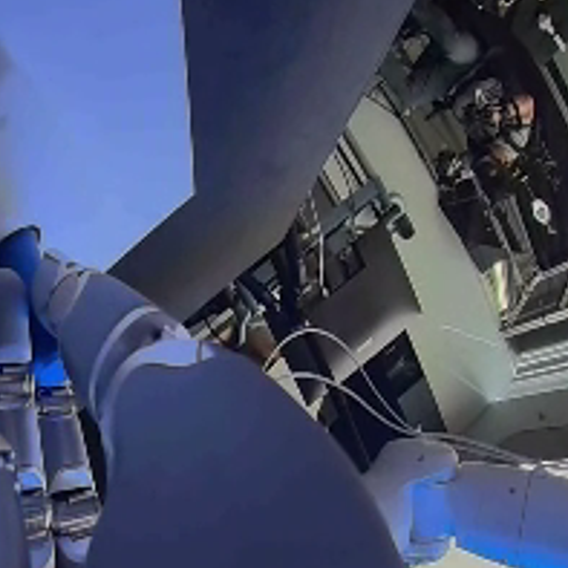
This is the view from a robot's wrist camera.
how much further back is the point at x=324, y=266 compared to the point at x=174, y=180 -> 1400mm
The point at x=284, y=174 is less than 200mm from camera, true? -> no
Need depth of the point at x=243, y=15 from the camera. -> 146mm
